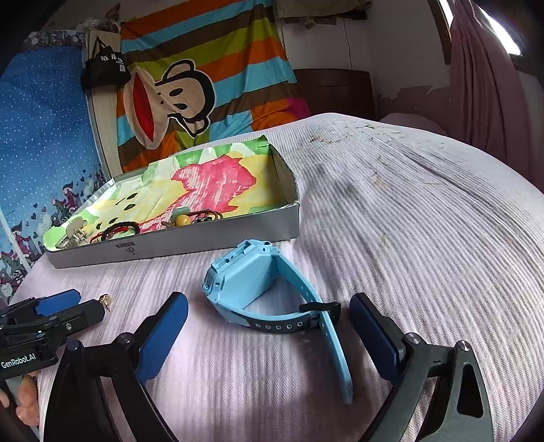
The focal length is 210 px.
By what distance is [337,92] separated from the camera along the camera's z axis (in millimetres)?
1256

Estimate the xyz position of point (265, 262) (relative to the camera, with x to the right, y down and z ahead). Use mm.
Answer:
(-2, 16, 132)

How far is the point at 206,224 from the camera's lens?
16.1 centimetres

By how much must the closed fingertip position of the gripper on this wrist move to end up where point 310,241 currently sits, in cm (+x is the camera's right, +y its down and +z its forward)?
(3.3, -3.3, 4.0)

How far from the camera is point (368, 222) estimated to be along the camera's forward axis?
15.7 cm

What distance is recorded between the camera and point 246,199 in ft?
0.840

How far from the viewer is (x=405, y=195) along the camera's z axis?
0.545 ft

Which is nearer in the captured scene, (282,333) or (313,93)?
(282,333)

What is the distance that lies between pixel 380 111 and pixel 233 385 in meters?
1.845

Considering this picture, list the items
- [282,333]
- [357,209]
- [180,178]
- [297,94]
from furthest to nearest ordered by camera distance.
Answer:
[297,94], [180,178], [357,209], [282,333]

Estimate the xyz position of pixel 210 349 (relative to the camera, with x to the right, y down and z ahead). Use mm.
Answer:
(-35, 68, 110)

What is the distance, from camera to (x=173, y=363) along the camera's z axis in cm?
10.0

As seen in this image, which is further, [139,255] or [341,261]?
[139,255]

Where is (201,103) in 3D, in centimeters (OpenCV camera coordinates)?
(-46.4, -91.9, 117.2)

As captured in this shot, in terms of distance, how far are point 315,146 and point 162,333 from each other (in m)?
0.356

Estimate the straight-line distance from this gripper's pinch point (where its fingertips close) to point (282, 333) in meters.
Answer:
0.027

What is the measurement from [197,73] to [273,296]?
5.373 ft

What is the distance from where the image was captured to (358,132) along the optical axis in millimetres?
334

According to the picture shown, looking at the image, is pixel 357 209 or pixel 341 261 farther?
pixel 357 209

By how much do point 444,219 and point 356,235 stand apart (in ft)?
0.273

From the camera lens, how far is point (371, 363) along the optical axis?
0.266 feet

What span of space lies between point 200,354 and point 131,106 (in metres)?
1.584

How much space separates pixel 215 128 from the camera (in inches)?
45.41

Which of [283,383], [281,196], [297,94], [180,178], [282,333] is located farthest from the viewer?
[297,94]

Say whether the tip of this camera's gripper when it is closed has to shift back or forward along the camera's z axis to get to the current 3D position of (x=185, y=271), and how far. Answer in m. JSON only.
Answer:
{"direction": "forward", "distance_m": 0.035}

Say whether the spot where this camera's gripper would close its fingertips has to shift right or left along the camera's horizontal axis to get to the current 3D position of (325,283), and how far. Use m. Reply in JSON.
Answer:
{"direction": "right", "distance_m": 0.036}

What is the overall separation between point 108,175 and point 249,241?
1.399m
